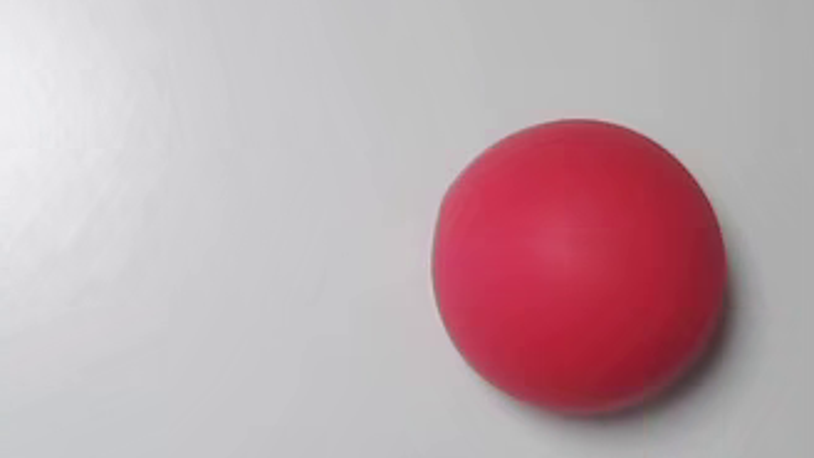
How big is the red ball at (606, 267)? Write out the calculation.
Real size ~ 5.9 cm
Endpoints: (434, 267), (726, 267)
Size in pixels = 726 - 434 = 292 px
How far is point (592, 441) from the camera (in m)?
0.297
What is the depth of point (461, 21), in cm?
30.5
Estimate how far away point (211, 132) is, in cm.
30.2
